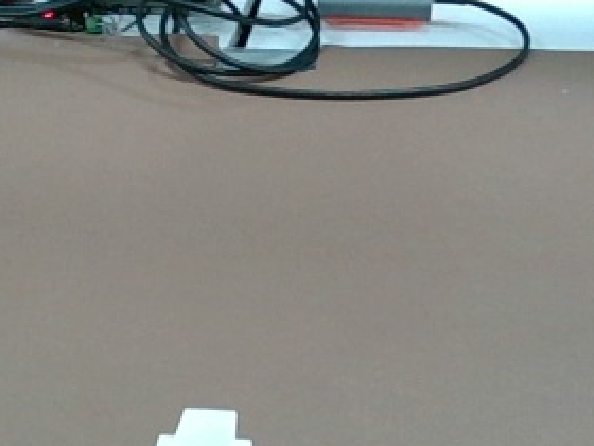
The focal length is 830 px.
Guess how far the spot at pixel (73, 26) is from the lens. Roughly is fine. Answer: about 68 cm
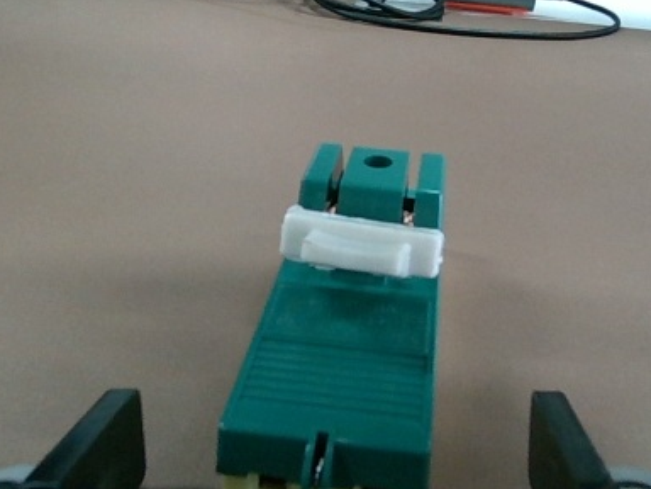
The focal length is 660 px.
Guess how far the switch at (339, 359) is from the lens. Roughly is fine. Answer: about 15 cm
